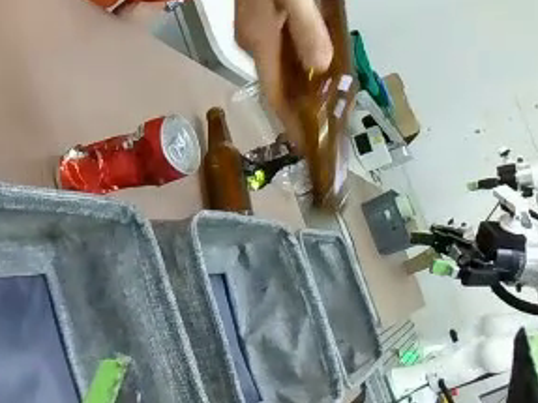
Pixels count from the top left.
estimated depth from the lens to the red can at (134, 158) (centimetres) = 54.9
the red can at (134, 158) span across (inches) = 1.7
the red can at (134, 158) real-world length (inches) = 5.0
